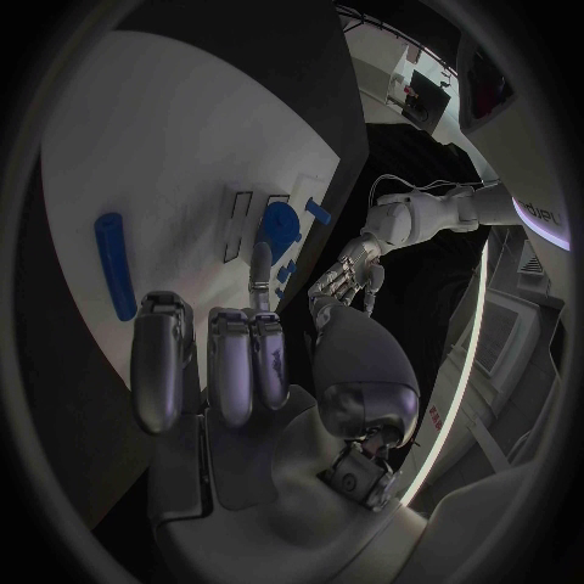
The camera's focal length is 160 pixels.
Query: Tell me how far into the scene the spot at pixel <271, 157> sits, measured from the camera. (Unit: inches)
Result: 5.2 inches.
Query: Given the spot at pixel <410, 267> and the spot at pixel <305, 128>, return the one closer to the camera.
Result: The spot at pixel <305, 128>.
Query: quick q: the spot at pixel <186, 146> farther from cam than the spot at pixel <296, 118>? (yes/no)
Result: No.
